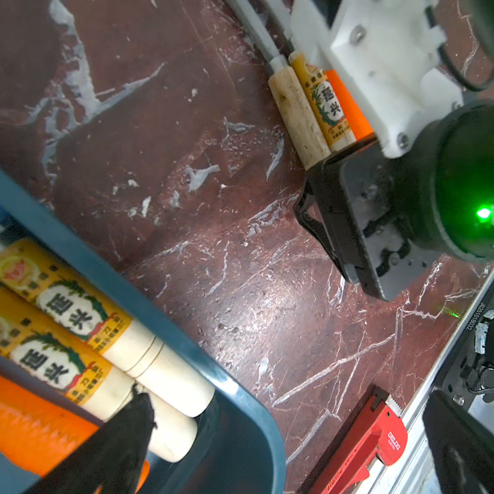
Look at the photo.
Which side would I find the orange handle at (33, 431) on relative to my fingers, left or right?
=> Left!
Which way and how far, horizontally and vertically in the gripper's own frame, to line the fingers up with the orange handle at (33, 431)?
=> Left by 123 millimeters; down by 46 millimeters.
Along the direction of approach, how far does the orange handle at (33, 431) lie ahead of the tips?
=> Approx. 19 millimeters.
